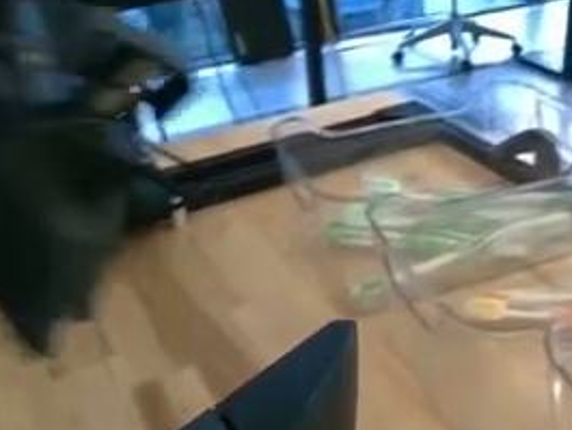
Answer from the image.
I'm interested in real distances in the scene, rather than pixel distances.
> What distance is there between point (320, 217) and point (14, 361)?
approximately 25.8 cm
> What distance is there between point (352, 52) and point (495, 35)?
approximately 77.8 cm
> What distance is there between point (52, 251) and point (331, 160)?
approximately 49.5 cm
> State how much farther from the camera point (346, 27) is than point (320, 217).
approximately 318.3 cm
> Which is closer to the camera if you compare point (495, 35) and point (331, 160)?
point (331, 160)
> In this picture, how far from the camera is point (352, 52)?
approximately 382.8 cm
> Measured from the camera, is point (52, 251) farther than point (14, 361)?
no
